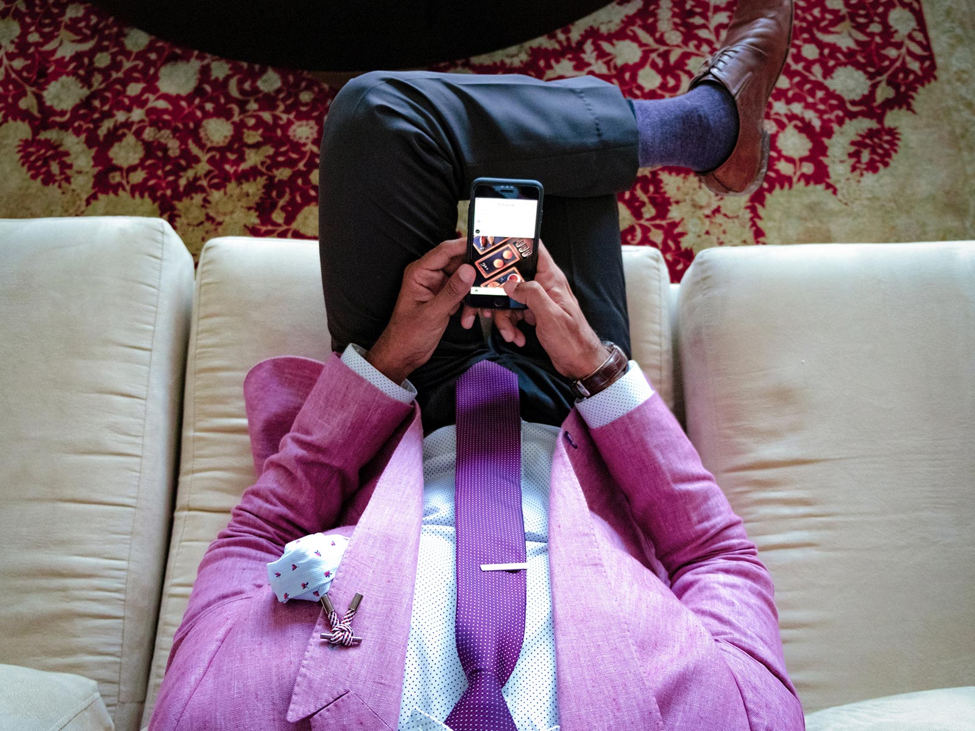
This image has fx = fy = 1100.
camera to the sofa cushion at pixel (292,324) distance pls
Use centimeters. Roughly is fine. Approx. 135 centimeters.
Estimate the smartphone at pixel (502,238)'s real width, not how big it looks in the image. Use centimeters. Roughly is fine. Approx. 7 centimeters.
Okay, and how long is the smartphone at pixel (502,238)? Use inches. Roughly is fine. Approx. 5 inches.
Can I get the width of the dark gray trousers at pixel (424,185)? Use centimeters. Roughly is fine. Approx. 38 centimeters.
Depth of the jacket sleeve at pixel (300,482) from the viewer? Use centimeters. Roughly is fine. Approx. 116 centimeters.
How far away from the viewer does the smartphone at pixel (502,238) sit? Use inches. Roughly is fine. Approx. 45 inches.
